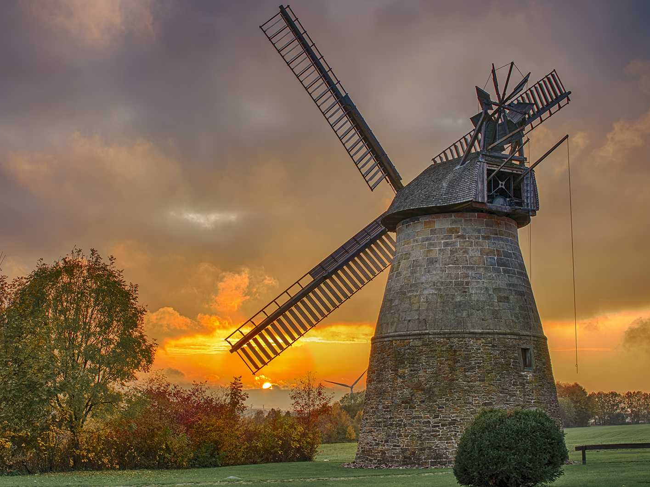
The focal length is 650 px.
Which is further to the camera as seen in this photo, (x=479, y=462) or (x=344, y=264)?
(x=344, y=264)

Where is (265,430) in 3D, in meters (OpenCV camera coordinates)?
(-2.54, 8.02, 27.92)

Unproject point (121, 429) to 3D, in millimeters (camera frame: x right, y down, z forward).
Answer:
(-7353, 6740, 23528)

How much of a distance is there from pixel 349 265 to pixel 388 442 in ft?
26.7

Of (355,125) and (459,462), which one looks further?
(355,125)

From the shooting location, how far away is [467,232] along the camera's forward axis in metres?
20.9

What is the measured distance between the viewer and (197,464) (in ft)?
82.0

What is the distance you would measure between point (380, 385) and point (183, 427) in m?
8.86

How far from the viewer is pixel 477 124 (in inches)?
909

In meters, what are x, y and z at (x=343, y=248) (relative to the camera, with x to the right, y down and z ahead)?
(0.73, 0.20, 25.96)

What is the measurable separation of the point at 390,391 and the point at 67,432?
1099 centimetres

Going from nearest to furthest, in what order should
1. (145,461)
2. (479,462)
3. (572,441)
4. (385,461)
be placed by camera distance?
(479,462)
(385,461)
(145,461)
(572,441)

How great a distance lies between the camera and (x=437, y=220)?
21253 mm

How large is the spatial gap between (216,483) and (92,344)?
7656 millimetres

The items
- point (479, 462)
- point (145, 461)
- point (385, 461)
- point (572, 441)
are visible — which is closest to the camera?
point (479, 462)

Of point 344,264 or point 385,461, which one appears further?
point 344,264

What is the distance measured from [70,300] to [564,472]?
16.8 m

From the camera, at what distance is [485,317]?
2003 cm

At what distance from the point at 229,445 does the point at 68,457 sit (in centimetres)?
628

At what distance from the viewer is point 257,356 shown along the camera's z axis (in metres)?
25.6

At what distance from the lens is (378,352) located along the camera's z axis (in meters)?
21.3

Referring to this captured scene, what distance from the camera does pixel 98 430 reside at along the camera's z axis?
21.9 m

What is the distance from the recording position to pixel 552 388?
2100cm
